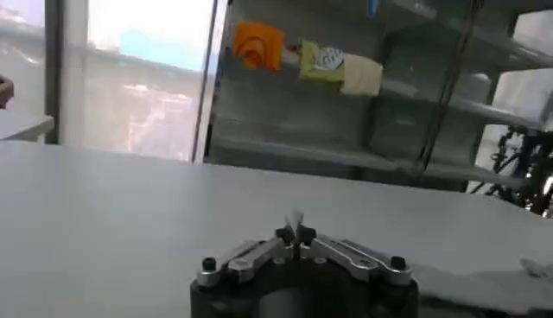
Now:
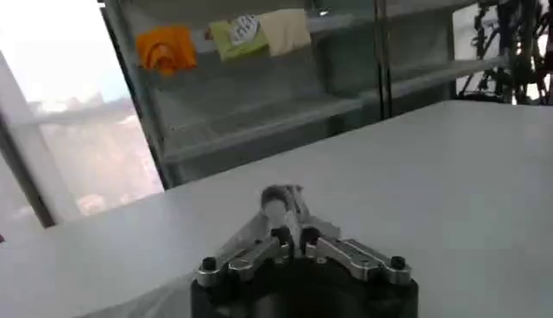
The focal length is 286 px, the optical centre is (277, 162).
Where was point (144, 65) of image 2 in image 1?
[234, 50]
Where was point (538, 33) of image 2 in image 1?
[547, 174]
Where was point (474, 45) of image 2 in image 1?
[494, 159]
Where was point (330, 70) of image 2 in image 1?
[373, 126]
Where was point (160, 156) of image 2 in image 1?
[212, 135]
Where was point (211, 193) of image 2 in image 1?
[297, 188]
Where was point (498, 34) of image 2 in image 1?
[517, 158]
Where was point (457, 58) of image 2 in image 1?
[477, 164]
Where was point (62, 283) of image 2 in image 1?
[178, 210]
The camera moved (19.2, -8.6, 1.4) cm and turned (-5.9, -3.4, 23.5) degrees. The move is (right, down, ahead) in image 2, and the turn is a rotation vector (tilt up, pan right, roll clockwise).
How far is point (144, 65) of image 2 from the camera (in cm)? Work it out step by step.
Same point in image 1: (234, 50)
Lens distortion: small
With the camera's turn undone = (234, 50) rotated by (5.9, 3.4, -23.5) degrees = (201, 41)
Disparity in x = 201 - 144 = 57 px
Pixels from centre = 201 - 277 = -76 px
Depth = (focal length * move right - pixels from centre * move ahead) / disparity = (286 * 19.2 - (-76) * 1.4) / 57 = (5491.2 - (-106.4)) / 57 = 5597.6 / 57 = 98.2 cm
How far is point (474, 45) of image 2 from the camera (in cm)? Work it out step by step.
Same point in image 1: (494, 159)
Lens distortion: small
With the camera's turn undone = (494, 159) rotated by (5.9, 3.4, -23.5) degrees = (500, 33)
Disparity in x = 500 - 474 = 26 px
Pixels from centre = 500 - 277 = 223 px
Depth = (focal length * move right - pixels from centre * move ahead) / disparity = (286 * 19.2 - 223 * 1.4) / 26 = (5491.2 - 312.2) / 26 = 5179 / 26 = 199.2 cm
